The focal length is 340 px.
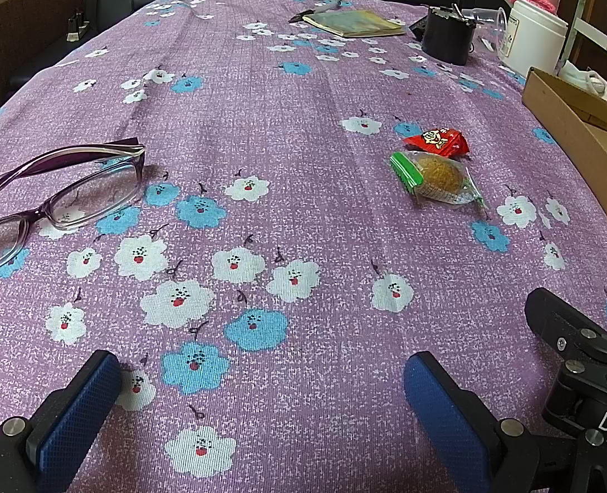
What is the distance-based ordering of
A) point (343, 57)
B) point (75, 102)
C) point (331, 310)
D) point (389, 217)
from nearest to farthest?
point (331, 310)
point (389, 217)
point (75, 102)
point (343, 57)

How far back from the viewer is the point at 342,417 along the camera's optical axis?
10.3 centimetres

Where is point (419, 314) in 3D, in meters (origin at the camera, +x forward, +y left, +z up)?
(0.130, -0.047, -0.027)

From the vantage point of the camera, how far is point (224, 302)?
0.409 feet

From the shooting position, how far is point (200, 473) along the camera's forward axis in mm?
86

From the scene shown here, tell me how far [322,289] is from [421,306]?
0.042 metres

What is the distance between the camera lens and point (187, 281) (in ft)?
0.422

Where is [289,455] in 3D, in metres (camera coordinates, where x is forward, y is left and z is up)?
(0.093, 0.003, -0.066)

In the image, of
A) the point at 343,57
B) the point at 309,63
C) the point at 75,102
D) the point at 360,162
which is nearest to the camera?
the point at 360,162

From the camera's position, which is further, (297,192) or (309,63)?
(309,63)

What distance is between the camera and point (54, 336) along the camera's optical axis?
0.105 meters

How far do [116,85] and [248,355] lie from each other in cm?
23.9

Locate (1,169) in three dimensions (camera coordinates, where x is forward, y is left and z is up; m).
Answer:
(0.159, 0.200, 0.055)

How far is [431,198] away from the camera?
172mm

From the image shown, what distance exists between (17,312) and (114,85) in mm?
201

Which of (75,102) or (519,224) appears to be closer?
(519,224)

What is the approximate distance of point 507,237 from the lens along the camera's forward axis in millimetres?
162

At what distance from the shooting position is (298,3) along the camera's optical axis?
1.356 ft

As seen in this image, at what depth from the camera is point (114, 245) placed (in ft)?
0.443

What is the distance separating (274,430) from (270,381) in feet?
0.056

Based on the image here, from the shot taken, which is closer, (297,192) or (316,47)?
(297,192)

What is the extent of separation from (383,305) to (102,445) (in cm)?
11.6

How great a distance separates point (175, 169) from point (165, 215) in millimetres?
34
